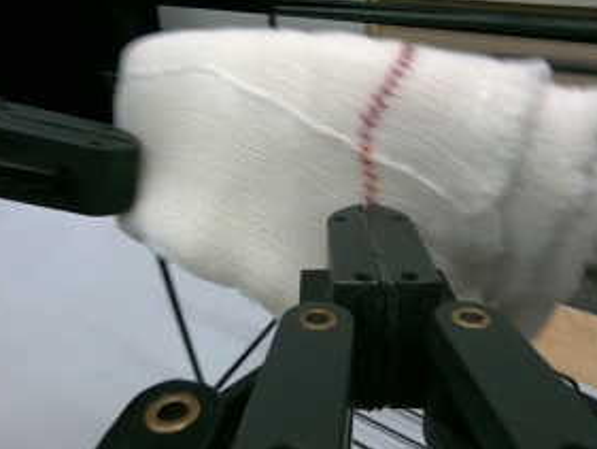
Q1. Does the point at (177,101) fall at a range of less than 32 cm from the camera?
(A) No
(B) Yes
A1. B

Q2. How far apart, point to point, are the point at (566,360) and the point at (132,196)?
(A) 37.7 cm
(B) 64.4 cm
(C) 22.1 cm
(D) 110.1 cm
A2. A

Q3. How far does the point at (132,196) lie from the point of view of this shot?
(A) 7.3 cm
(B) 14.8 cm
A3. B

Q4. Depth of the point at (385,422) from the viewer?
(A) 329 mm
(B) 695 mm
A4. A

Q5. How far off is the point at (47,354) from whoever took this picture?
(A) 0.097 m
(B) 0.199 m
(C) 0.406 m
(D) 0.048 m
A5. C

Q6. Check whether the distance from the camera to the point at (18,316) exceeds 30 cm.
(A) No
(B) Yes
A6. B

